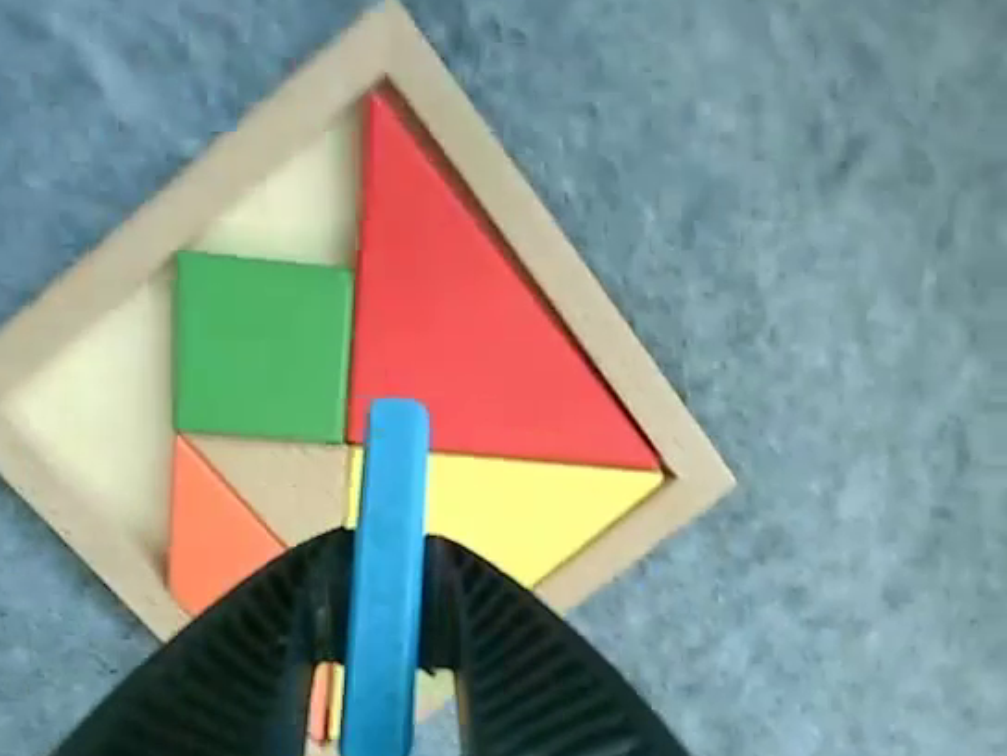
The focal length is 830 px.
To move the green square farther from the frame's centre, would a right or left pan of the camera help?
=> right
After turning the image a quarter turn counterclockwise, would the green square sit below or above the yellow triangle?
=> below
